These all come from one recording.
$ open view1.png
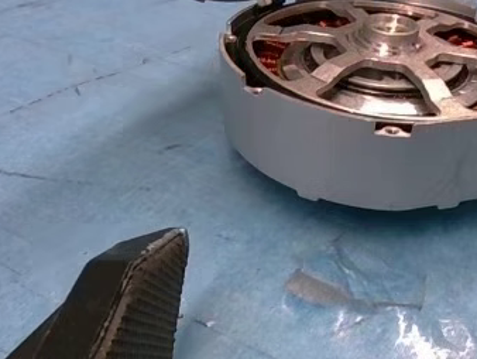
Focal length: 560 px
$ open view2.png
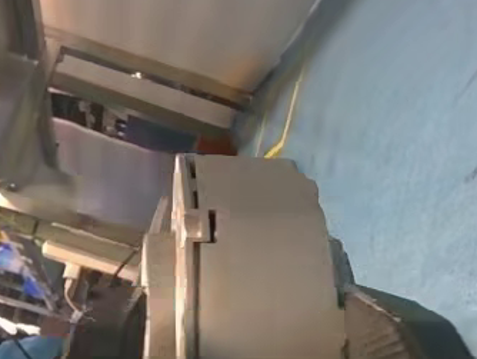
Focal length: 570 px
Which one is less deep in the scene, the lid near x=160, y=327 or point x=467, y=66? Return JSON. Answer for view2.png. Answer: {"estimate": "lid near x=160, y=327"}
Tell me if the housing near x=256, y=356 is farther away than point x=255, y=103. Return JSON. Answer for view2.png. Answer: {"estimate": false}
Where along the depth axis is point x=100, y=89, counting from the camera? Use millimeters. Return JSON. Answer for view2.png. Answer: {"estimate_mm": 1139}
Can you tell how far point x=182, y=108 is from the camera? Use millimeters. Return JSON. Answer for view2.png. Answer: {"estimate_mm": 1182}
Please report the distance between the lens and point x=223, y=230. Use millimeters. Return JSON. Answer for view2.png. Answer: {"estimate_mm": 102}
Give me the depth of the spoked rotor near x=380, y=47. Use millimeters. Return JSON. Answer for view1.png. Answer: {"estimate_mm": 151}
